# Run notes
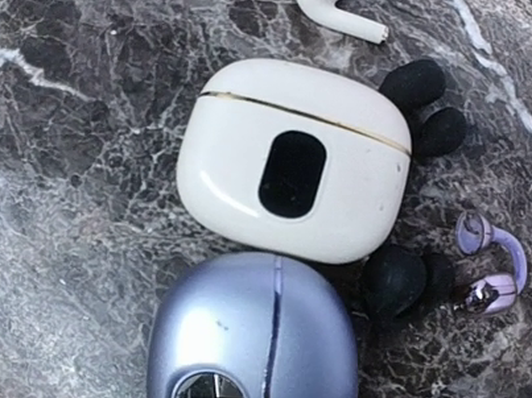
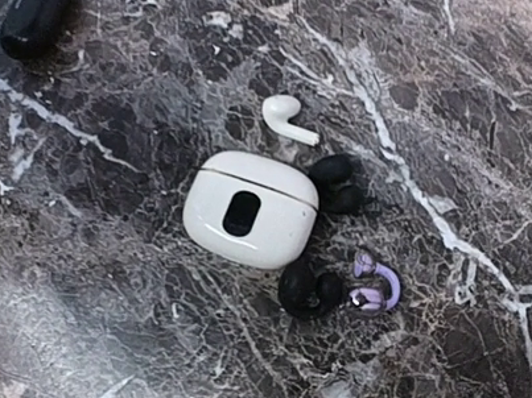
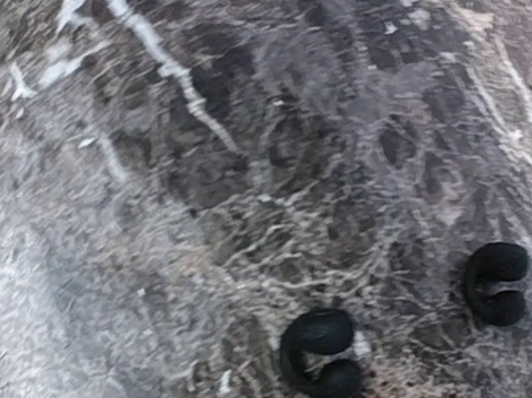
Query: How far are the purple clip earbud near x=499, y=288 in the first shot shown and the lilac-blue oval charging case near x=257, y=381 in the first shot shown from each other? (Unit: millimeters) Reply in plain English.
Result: Straight-line distance, the purple clip earbud near x=499, y=288 in the first shot shown to the lilac-blue oval charging case near x=257, y=381 in the first shot shown: 64 mm.
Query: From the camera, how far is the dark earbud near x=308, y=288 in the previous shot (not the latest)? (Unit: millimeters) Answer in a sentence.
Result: The dark earbud near x=308, y=288 in the previous shot (not the latest) lies at roughly 178 mm from the camera.
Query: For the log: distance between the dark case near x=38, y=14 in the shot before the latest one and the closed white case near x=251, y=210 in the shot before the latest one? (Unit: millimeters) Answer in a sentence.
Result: Measured in 3D, the distance from the dark case near x=38, y=14 in the shot before the latest one to the closed white case near x=251, y=210 in the shot before the latest one is 179 mm.
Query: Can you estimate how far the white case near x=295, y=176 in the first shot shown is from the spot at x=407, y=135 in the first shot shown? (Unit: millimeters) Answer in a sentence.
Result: Measured in 3D, the distance from the spot at x=407, y=135 in the first shot shown to the white case near x=295, y=176 in the first shot shown is 30 mm.
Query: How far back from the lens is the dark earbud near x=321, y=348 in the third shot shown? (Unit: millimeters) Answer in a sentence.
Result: The distance from the camera to the dark earbud near x=321, y=348 in the third shot shown comes out to 120 mm.
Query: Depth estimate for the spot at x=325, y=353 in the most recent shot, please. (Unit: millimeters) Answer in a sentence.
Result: The distance between the lens and the spot at x=325, y=353 in the most recent shot is 121 mm.
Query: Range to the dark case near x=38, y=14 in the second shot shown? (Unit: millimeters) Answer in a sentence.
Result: The distance between the lens and the dark case near x=38, y=14 in the second shot shown is 229 mm.
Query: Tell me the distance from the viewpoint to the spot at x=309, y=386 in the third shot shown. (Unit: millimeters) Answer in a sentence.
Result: The z-distance from the camera to the spot at x=309, y=386 in the third shot shown is 119 mm.
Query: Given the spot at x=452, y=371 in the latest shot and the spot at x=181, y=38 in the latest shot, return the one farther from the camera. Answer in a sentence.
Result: Given the spot at x=452, y=371 in the latest shot and the spot at x=181, y=38 in the latest shot, the farther one from the lens is the spot at x=181, y=38 in the latest shot.
